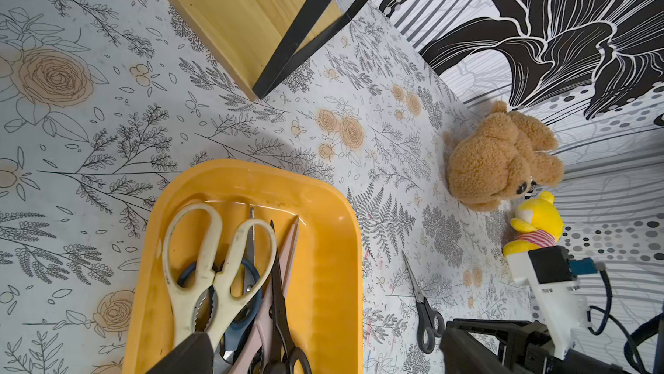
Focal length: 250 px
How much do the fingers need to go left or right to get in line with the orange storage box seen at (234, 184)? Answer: 7.0 cm left
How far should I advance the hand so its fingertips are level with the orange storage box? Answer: 12.4 cm
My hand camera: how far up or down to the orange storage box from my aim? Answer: 0.7 cm up
